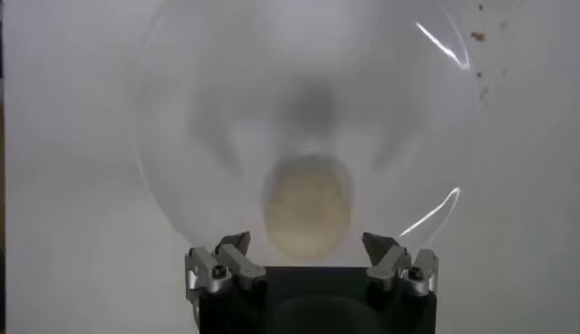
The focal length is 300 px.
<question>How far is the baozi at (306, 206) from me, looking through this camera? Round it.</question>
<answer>That's 28 centimeters.</answer>
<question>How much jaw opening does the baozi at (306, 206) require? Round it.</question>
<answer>Just about 8 centimeters.</answer>
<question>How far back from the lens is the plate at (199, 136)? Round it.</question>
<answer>Depth: 27 centimeters.</answer>
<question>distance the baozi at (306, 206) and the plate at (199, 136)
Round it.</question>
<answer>12 centimeters or so.</answer>
